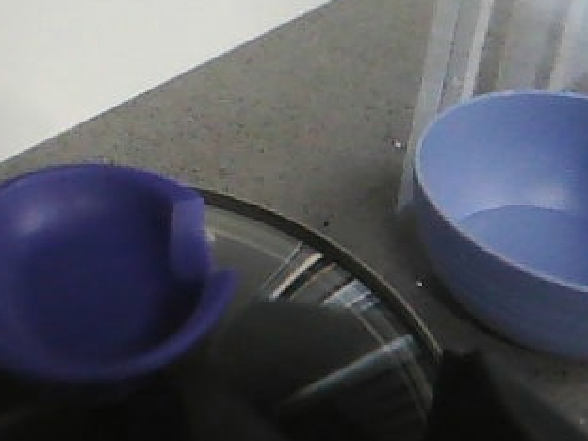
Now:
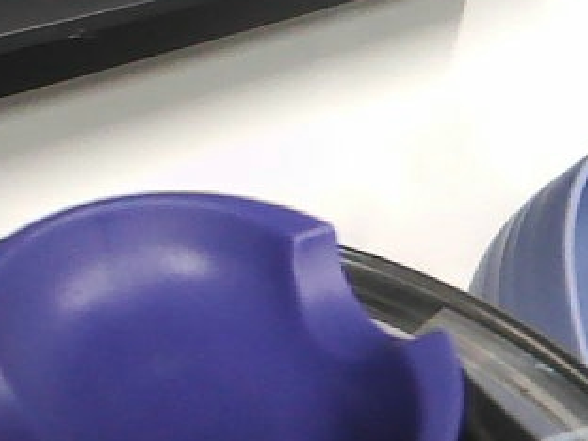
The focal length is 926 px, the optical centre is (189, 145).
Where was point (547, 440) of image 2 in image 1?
on the gripper
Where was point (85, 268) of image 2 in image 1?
moved
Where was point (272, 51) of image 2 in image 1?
out of view
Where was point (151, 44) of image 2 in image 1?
out of view
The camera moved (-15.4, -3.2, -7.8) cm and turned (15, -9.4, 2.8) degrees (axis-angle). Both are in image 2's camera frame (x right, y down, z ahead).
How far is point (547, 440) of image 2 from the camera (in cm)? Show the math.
In image 1: it moves with the camera, so can't triangulate
Depth by eye ≈ 8.9 cm
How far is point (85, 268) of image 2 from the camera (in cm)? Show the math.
In image 1: it moved, so can't triangulate
Depth by eye ≈ 12.4 cm
